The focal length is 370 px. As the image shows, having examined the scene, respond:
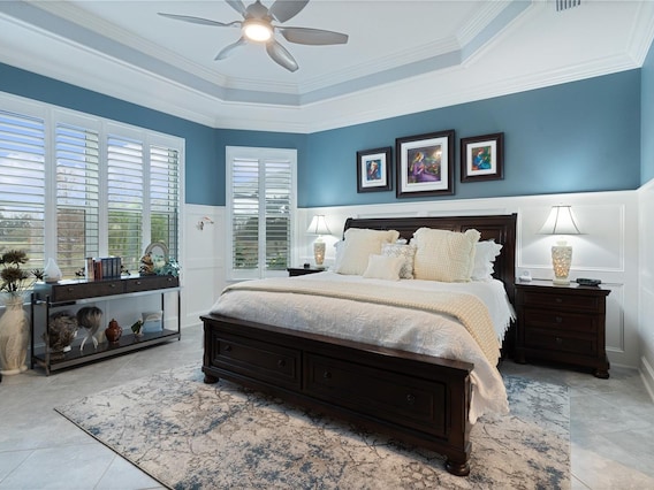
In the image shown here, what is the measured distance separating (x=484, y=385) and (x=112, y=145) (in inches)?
175

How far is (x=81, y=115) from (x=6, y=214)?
1.25 metres

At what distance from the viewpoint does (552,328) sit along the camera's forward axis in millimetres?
3317

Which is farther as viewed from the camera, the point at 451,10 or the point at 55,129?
the point at 55,129

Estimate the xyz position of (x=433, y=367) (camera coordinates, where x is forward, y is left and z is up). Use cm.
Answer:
(195, -57, -66)

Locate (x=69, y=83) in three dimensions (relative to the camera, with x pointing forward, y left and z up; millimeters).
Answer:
(3914, 2648, 1669)

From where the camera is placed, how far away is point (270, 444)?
217 cm

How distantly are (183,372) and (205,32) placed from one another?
3.24m

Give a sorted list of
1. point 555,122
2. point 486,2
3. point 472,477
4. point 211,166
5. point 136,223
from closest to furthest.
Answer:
1. point 472,477
2. point 486,2
3. point 555,122
4. point 136,223
5. point 211,166

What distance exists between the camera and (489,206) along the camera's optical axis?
162 inches

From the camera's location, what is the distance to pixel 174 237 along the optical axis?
496cm

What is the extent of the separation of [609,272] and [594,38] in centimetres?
212

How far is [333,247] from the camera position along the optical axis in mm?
5332

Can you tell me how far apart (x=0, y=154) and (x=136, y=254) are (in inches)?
61.9

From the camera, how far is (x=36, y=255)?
3682 mm

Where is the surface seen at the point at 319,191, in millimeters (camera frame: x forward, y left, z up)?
(5559, 105, 804)

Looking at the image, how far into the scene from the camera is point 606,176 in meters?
3.48

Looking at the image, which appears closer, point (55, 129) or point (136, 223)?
point (55, 129)

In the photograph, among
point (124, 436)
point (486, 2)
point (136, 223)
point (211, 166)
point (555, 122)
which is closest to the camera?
point (124, 436)

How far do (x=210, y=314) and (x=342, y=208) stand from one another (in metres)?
2.71

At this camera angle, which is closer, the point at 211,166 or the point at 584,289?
the point at 584,289

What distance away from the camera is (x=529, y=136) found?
3895mm

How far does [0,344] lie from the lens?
3337mm
